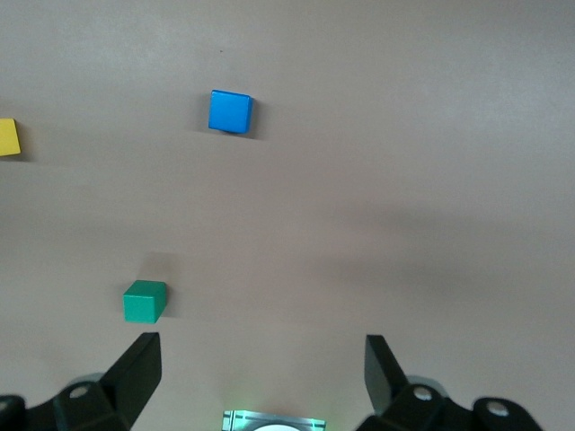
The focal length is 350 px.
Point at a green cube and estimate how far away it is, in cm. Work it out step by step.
Location: (145, 298)
Edge pixels: (123, 300), (165, 303)
Size in the image = sqrt((165 - 123)^2 + (303 - 300)^2) = 42 px
Real size: about 6.4 cm
Depth = focal length * real size / size in the image = 350 * 6.4 / 42 = 53.3 cm
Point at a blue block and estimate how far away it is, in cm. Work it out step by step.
Location: (230, 108)
Edge pixels: (210, 109), (249, 114)
Size in the image = sqrt((249 - 210)^2 + (114 - 109)^2) = 39 px
Real size: about 5.2 cm
Depth = focal length * real size / size in the image = 350 * 5.2 / 39 = 46.7 cm
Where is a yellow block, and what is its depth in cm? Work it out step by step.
Location: (9, 136)
Edge pixels: (10, 118), (10, 154)
Size in the image = 154 - 118 = 36 px
Real size: about 5.1 cm
Depth = focal length * real size / size in the image = 350 * 5.1 / 36 = 49.6 cm
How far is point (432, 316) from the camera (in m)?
0.60
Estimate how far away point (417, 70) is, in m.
0.49
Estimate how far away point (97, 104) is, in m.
0.50
